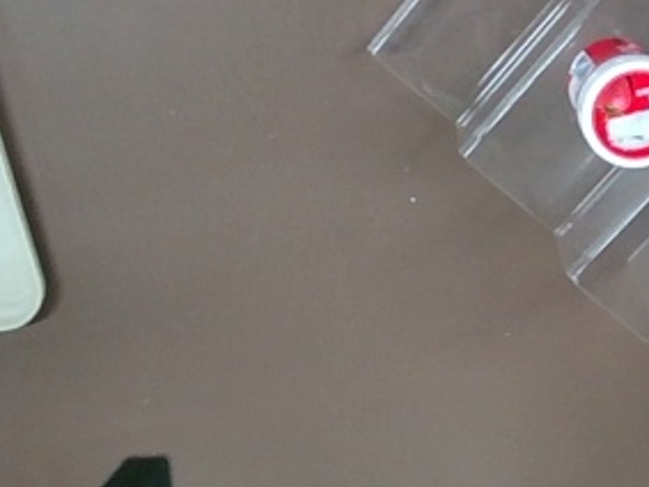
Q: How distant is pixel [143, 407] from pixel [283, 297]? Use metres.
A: About 0.134 m, straight-line.
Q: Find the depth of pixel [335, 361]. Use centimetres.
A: Estimated at 66.9 cm.
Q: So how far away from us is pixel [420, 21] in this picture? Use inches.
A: Estimated at 22.3 in.
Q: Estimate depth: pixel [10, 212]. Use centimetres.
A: The depth is 65.5 cm.
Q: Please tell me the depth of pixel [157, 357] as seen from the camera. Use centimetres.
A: Pixel [157, 357] sits about 68.7 cm away.
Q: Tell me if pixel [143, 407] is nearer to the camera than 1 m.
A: yes
